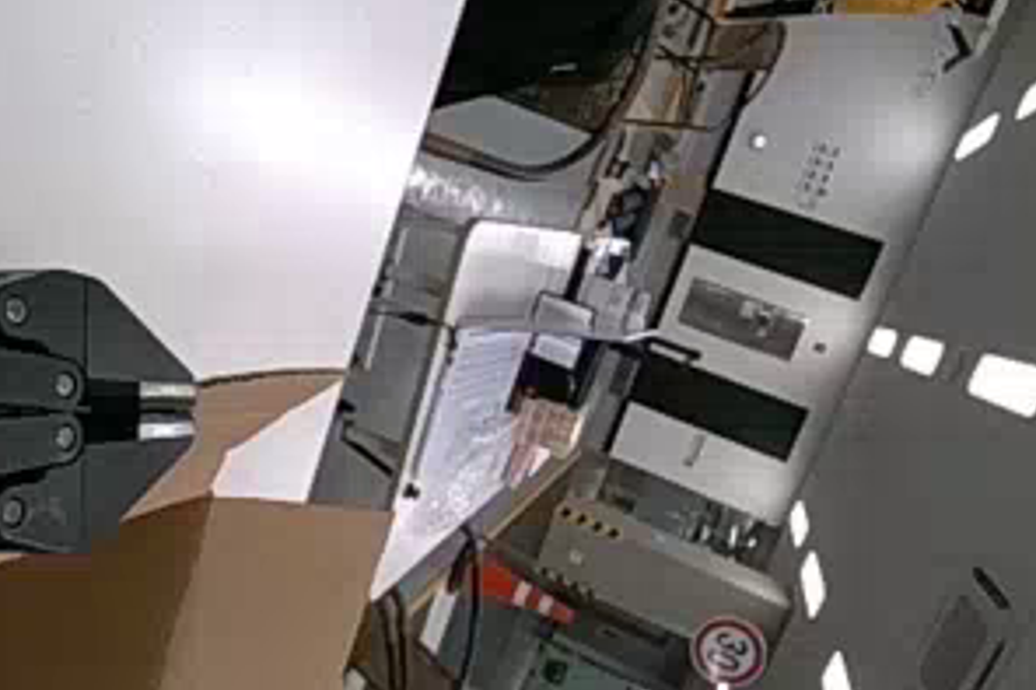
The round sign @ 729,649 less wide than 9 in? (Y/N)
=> N
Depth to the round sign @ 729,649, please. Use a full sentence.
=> From the lens, the round sign @ 729,649 is about 4682 mm away.
